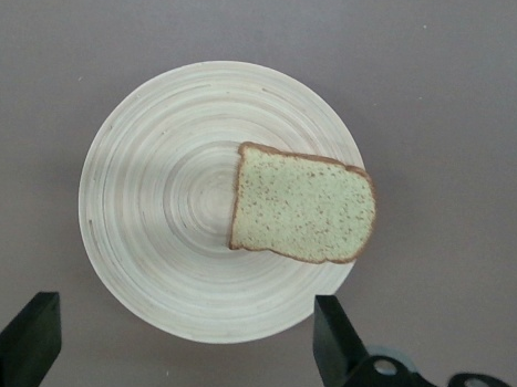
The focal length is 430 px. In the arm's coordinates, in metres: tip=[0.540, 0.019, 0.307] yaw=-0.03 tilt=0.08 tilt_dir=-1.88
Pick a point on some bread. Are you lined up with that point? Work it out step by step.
Bread: pixel (304, 207)
Spot straight below the gripper: (212, 153)
Error right in the image ≈ 0.094 m
Error up in the image ≈ -0.051 m
Image right, in the arm's axes = (cos(yaw), sin(yaw)) = (cos(-0.03), sin(-0.03)) = (1.000, -0.030)
Image up, in the arm's axes = (-sin(yaw), cos(yaw)) = (0.030, 1.000)
Move = error right × image right + error up × image up = 0.094 × (1.000, -0.030) + (-0.051) × (0.030, 1.000) = (0.092, -0.054) m
Goal = tip + move = (0.540, 0.019) + (0.092, -0.054) = (0.632, -0.035) m
Length of the move = √(0.092² + (-0.054)²) = 0.107 m
Lined up (within 0.02 m)? 0.107 ≥ 0.02, so no
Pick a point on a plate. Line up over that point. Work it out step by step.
Plate: pixel (159, 171)
Spot straight below the gripper: (212, 153)
Error right in the image ≈ -0.057 m
Error up in the image ≈ -0.019 m
Image right, in the arm's axes = (cos(yaw), sin(yaw)) = (cos(-0.03), sin(-0.03)) = (1.000, -0.030)
Image up, in the arm's axes = (-sin(yaw), cos(yaw)) = (0.030, 1.000)
Move = error right × image right + error up × image up = -0.057 × (1.000, -0.030) + (-0.019) × (0.030, 1.000) = (-0.058, -0.017) m
Goal = tip + move = (0.540, 0.019) + (-0.058, -0.017) = (0.482, 0.002) m
Length of the move = √((-0.058)² + (-0.017)²) = 0.060 m
Lined up before the move (within 0.02 m)? 0.060 ≥ 0.02, so no
